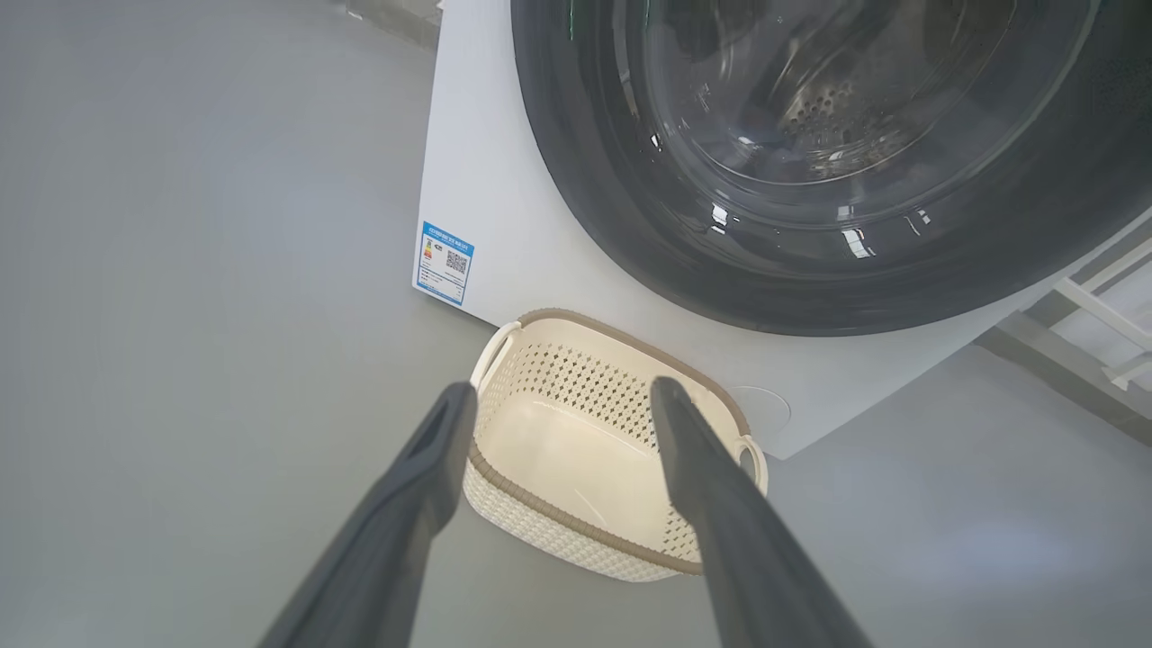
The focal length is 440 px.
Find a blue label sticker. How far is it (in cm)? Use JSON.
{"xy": [445, 263], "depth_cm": 52.0}
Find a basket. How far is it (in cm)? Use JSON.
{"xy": [576, 531], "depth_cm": 32.4}
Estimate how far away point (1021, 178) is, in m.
0.29
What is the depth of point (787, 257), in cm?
37.5
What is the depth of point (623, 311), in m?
0.50
